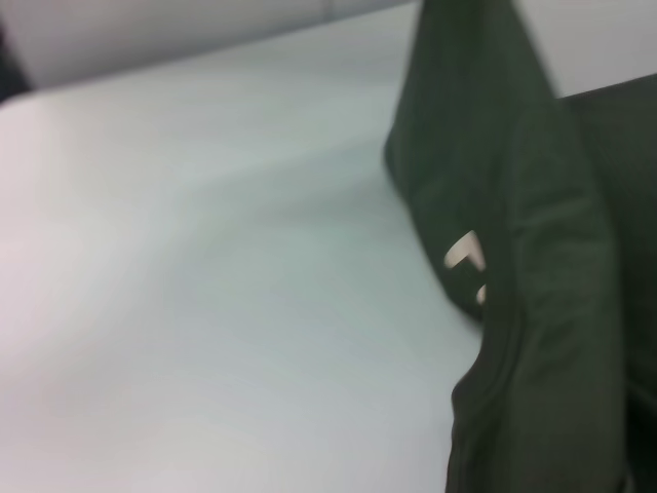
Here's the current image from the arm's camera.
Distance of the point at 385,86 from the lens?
68.8 centimetres
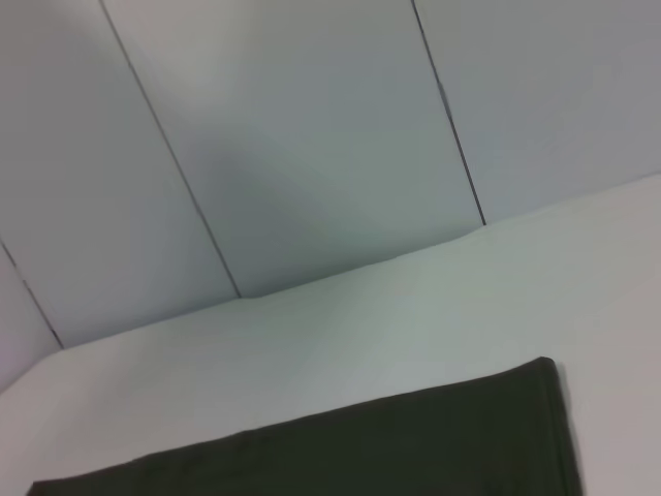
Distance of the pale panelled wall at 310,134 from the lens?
88.3 centimetres
